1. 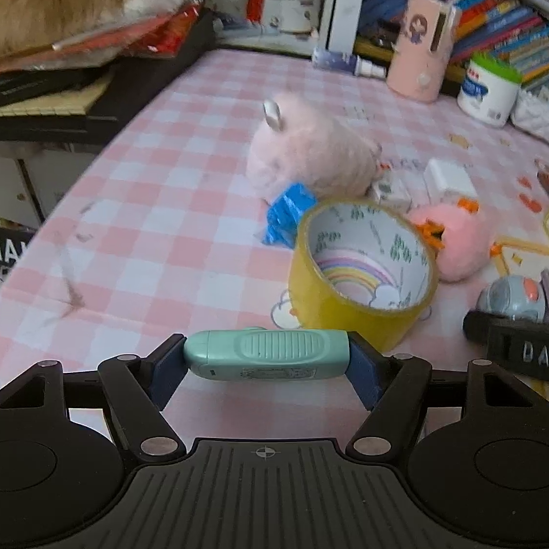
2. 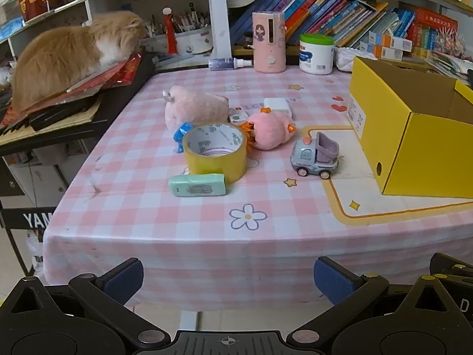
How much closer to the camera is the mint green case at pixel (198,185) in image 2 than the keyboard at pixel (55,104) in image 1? 0.05 m
